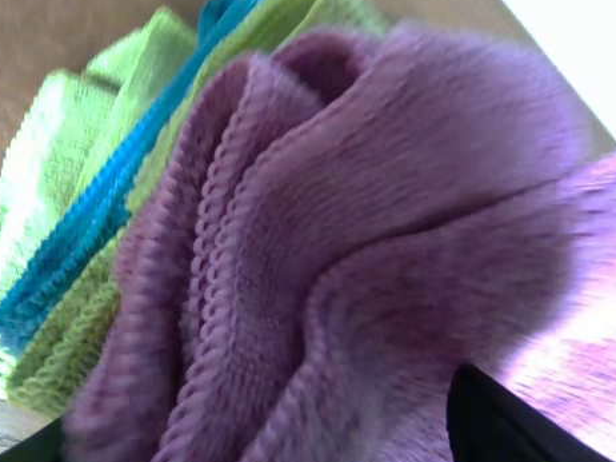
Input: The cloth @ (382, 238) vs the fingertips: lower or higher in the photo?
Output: higher
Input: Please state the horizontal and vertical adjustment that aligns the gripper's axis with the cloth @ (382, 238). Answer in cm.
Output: 1.6 cm right, 3.4 cm up
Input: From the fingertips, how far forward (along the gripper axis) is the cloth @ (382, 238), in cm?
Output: 0.5 cm
